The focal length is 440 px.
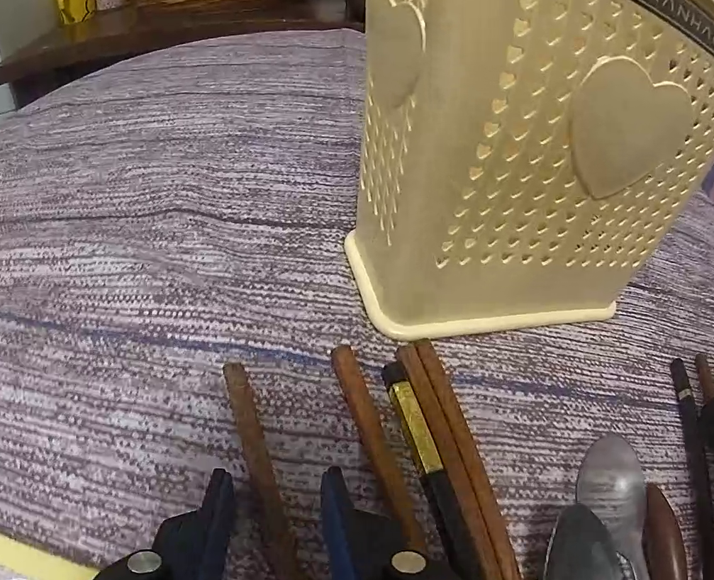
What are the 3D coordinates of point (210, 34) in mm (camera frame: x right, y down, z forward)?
(-193, -394, 545)

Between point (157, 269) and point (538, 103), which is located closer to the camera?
point (538, 103)

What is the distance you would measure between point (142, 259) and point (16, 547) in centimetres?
12.8

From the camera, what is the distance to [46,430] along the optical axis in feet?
0.375

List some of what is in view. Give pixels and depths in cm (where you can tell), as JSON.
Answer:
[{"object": "gold band", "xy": [414, 441]}, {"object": "dark wooden spoon", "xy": [666, 547]}, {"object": "cream perforated utensil holder", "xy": [532, 135], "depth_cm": 10.4}, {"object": "round worktop", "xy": [107, 264], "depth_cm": 16.8}, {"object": "single brown chopstick", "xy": [259, 462], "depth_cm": 12.0}]

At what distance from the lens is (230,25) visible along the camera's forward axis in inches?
21.35

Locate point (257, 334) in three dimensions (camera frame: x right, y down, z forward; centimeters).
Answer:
(-3.6, 1.6, 15.4)

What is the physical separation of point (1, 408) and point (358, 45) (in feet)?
1.570

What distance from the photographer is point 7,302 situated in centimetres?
14.8

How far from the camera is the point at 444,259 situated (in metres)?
0.140

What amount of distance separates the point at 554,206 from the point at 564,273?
3.9 cm

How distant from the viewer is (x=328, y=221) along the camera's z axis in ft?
0.670

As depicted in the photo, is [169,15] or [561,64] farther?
[169,15]

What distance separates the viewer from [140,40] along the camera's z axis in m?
0.532

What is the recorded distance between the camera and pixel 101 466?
0.364 ft

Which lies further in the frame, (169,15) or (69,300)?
(169,15)

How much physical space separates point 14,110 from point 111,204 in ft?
2.398

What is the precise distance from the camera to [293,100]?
30.5 centimetres
